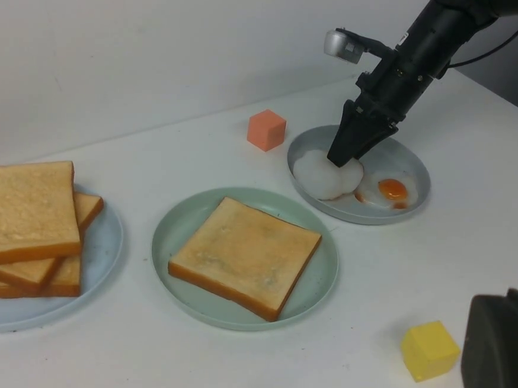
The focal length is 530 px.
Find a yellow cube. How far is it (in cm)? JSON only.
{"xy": [428, 350], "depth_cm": 47.3}
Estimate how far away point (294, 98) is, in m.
0.829
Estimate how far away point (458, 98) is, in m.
0.937
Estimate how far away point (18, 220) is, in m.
0.485
